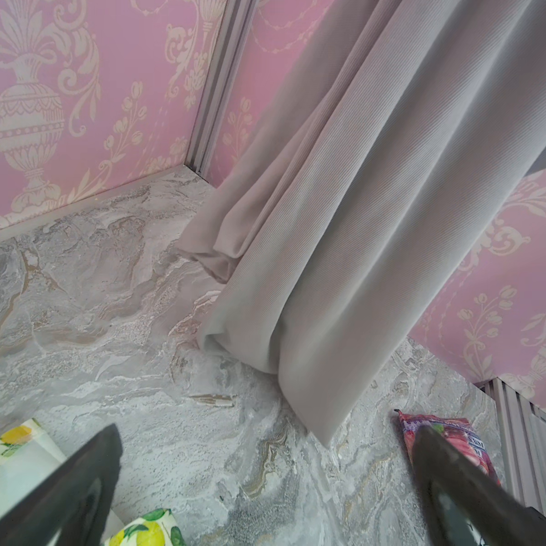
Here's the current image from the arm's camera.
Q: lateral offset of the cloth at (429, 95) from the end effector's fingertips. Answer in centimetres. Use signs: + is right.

10.3

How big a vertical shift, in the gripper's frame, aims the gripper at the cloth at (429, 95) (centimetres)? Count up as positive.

9.2

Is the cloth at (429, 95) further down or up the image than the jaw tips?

up

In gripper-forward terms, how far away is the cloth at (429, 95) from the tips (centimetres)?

15.2

